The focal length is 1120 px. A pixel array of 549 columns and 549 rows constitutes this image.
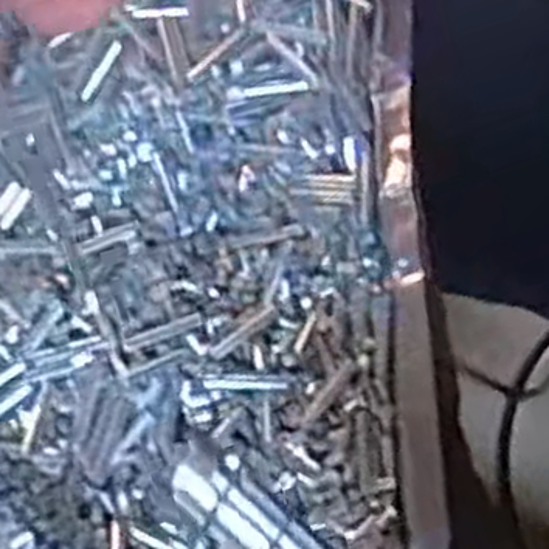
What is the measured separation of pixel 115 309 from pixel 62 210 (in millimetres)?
41

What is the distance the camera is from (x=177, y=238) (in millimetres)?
401

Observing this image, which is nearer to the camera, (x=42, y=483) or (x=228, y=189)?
(x=42, y=483)

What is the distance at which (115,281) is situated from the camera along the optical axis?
390mm

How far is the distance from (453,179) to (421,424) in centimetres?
30.8

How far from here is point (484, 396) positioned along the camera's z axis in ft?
3.216

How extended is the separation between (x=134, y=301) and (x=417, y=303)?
9.6 cm

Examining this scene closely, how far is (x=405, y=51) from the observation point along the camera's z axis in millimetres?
409

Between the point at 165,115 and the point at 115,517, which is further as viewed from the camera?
the point at 165,115

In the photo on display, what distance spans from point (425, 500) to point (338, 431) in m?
0.036

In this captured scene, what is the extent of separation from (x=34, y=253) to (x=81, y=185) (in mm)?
31

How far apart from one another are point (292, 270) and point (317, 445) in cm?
6.1

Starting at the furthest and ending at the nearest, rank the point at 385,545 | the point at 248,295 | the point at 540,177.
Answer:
the point at 540,177
the point at 248,295
the point at 385,545

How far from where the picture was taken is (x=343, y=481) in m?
0.363

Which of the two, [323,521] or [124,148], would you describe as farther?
[124,148]

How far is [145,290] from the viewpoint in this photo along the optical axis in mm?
391

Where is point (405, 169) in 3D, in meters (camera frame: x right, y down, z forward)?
(0.045, -0.036, 0.387)

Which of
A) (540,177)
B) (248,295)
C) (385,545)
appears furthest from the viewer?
(540,177)

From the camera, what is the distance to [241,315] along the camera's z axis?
38.6cm

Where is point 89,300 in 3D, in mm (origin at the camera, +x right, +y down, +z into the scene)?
(-62, 9, 386)

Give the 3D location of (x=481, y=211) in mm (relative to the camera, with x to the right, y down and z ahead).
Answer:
(122, -37, 654)

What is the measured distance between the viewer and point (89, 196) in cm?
40.1

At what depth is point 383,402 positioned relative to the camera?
368 mm
